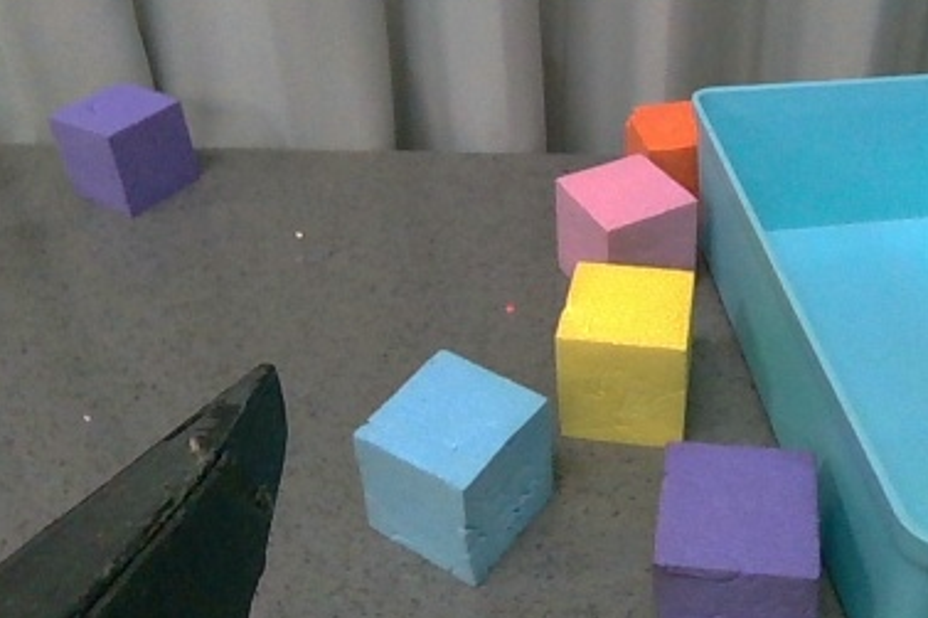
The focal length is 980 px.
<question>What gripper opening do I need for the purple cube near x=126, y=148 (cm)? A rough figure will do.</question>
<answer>9cm</answer>
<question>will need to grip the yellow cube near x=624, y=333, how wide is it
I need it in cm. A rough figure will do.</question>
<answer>6cm</answer>
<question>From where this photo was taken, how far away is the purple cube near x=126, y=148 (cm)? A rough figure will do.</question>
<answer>63cm</answer>
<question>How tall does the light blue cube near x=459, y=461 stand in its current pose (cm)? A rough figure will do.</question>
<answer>6cm</answer>
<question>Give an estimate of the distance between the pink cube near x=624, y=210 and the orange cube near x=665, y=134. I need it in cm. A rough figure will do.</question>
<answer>9cm</answer>
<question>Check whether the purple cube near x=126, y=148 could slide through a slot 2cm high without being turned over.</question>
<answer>no</answer>
